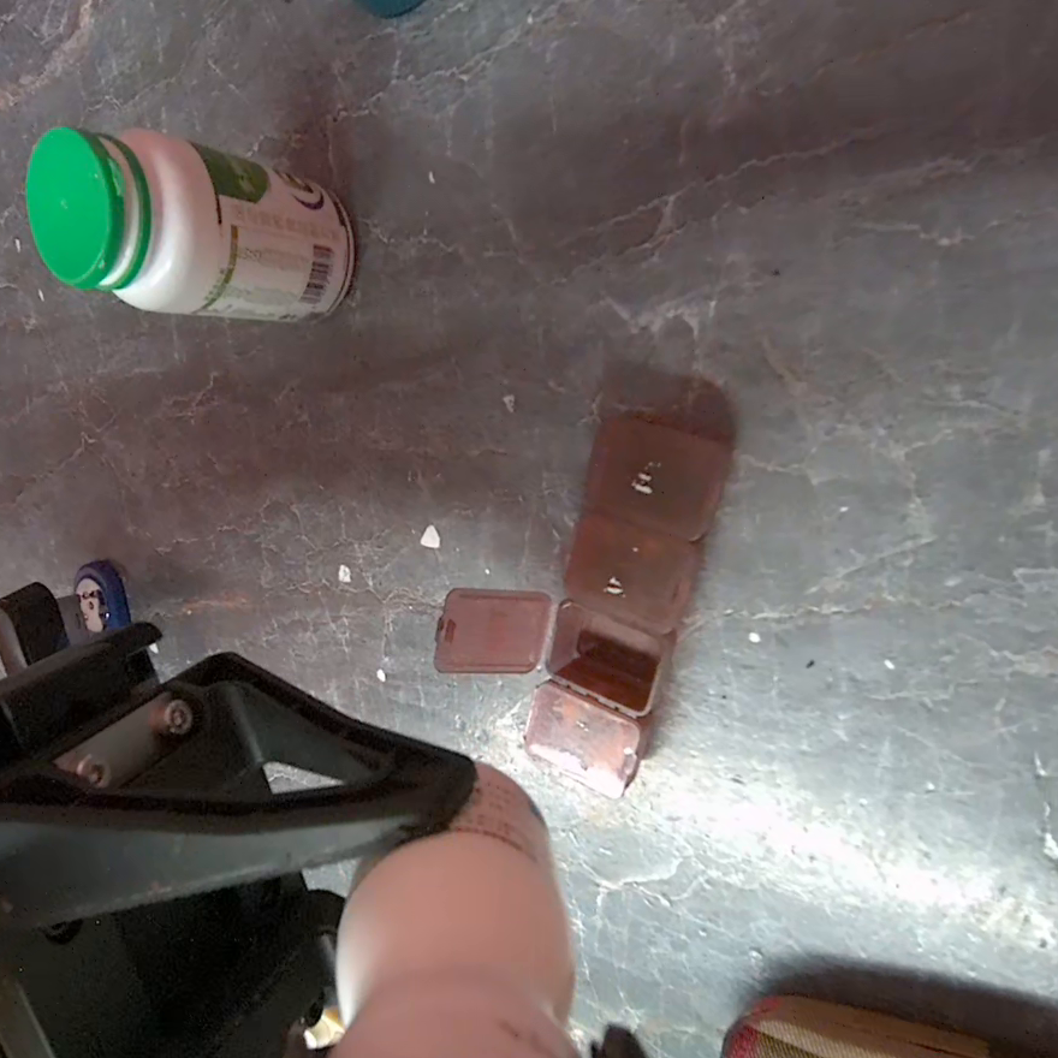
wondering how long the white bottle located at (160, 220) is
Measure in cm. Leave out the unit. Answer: 11.0
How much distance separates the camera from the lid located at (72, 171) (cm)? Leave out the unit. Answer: 23.3
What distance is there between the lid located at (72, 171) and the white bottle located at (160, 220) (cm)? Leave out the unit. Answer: 2.5
